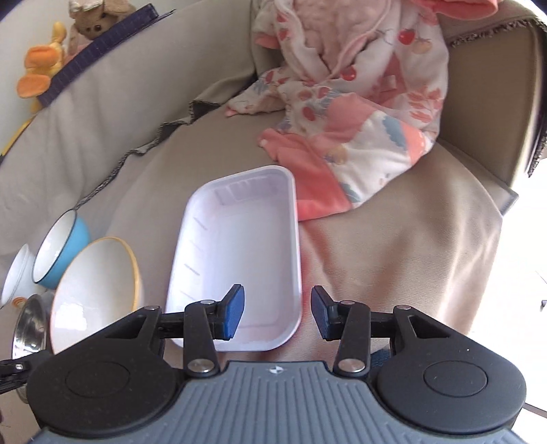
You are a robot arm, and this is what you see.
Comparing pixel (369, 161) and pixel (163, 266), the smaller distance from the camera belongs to pixel (369, 161).
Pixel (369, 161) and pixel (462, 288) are 14 centimeters apart.
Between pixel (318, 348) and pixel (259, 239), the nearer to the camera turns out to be pixel (318, 348).
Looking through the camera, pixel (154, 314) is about 8 centimeters away.
